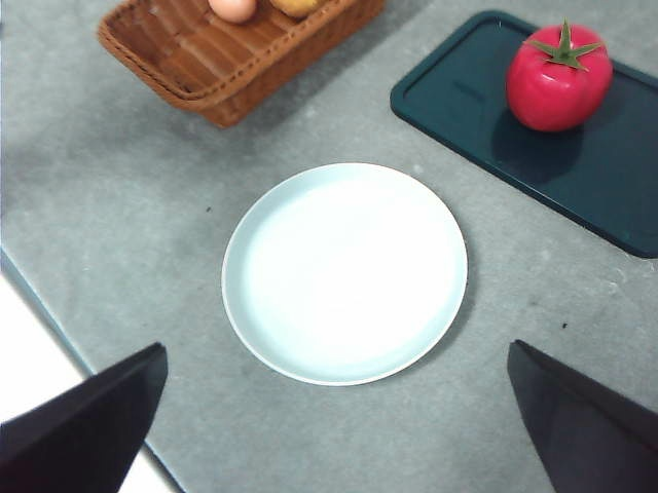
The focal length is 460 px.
If you could just squeeze the tomato located at (560,69) through an opening, would the plate located at (343,269) make it through that same opening? Answer: no
When carrying the tomato located at (560,69) past obstacles, does the arm need less clearance than with the plate located at (343,269)? Answer: yes
